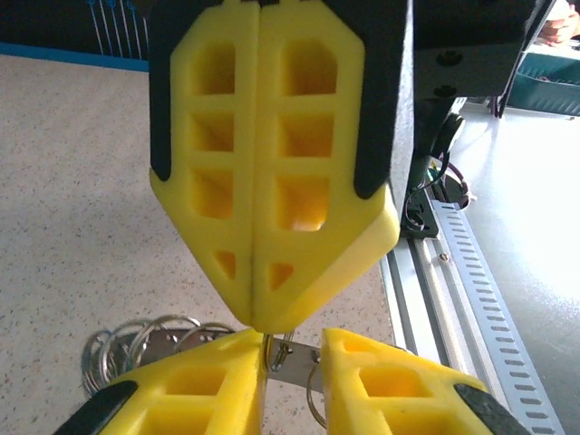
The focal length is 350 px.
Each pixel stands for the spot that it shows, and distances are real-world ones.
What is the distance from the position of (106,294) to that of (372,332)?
247mm

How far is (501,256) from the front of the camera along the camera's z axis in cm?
41.7

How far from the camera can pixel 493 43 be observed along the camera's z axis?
0.09 meters

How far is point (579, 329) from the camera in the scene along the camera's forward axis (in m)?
0.36

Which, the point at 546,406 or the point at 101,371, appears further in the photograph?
the point at 546,406

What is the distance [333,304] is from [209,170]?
29.3 centimetres

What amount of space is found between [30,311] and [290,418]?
238 millimetres

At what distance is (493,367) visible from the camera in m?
0.32

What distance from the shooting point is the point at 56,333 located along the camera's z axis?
0.955 ft

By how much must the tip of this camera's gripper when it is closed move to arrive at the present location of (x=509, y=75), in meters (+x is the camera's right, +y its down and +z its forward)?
(0.060, -0.073, 0.003)

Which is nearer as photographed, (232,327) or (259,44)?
(259,44)

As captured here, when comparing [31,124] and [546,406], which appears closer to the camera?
[546,406]

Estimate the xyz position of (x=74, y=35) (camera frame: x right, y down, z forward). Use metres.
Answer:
(-0.406, -0.342, 0.659)

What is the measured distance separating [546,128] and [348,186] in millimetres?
797

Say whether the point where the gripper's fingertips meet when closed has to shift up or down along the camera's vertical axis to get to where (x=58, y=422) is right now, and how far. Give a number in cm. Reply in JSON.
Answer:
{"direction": "down", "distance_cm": 11.2}

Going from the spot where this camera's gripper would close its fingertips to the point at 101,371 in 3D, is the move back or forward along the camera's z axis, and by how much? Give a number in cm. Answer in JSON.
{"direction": "forward", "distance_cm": 18.0}

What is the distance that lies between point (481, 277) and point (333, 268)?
1.271ft

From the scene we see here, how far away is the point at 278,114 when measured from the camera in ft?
0.21

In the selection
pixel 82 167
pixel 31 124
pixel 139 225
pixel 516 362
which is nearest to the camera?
pixel 516 362

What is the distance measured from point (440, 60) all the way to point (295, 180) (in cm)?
6.2

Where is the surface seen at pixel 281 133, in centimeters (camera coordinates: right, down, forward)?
(-0.2, -1.5, 6.5)

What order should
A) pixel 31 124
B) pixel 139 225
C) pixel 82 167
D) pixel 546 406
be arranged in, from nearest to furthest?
pixel 546 406
pixel 139 225
pixel 82 167
pixel 31 124

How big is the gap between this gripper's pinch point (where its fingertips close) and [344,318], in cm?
25.3

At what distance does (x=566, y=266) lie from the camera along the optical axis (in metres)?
0.42

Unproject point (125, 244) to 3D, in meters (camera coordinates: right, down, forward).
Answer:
(-0.170, 0.028, 0.363)

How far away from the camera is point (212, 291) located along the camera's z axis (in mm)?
337

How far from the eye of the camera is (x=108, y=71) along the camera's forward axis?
2.041 ft
